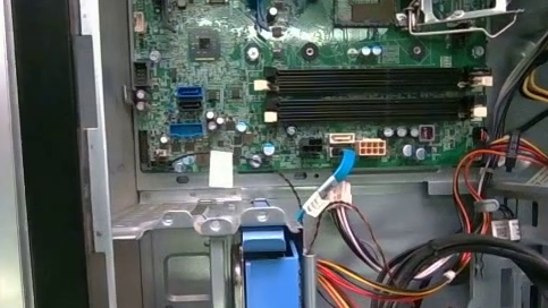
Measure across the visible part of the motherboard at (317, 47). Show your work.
Physical size ≈ 24.5 cm
Endpoints: (134, 47), (485, 47)
Size in pixels = 485 - 134 = 351 px
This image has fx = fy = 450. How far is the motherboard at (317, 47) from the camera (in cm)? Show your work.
Distance from the camera = focal length * physical size / size in pixels = 450 * 24.5 / 351 = 31.4 cm
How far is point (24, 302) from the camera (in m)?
0.333
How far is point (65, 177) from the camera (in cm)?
15.4
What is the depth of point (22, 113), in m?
0.151
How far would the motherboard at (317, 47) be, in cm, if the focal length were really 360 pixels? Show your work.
Distance from the camera = focal length * physical size / size in pixels = 360 * 24.5 / 351 = 25.1 cm
